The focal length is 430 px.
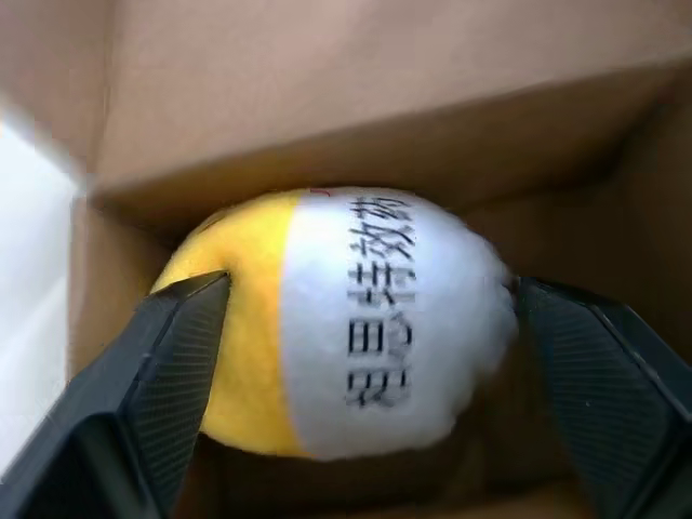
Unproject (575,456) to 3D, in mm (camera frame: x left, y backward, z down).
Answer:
(-41, -74, 35)

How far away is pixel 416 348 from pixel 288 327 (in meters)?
0.027

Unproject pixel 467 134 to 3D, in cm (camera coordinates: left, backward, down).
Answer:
(-2.7, -9.5, -2.8)

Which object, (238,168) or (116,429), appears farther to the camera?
(238,168)

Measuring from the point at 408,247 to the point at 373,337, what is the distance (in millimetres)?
21

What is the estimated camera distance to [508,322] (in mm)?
101

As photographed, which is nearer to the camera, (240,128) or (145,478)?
(145,478)

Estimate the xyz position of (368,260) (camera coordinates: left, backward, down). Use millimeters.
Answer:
(-5, -90, 0)

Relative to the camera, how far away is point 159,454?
64 millimetres

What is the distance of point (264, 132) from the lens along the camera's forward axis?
9.6cm

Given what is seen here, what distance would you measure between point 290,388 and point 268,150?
5.2 cm

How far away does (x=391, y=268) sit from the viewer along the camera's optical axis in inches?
3.52

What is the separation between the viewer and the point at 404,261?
90 millimetres

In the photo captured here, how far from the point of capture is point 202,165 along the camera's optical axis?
99 mm

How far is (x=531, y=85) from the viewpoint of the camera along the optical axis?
0.083 m

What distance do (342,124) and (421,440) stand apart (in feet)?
0.230

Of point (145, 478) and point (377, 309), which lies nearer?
point (145, 478)

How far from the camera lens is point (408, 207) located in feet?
0.326

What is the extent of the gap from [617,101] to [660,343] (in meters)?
0.052

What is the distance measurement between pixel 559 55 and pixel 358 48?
42mm

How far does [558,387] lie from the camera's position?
80mm
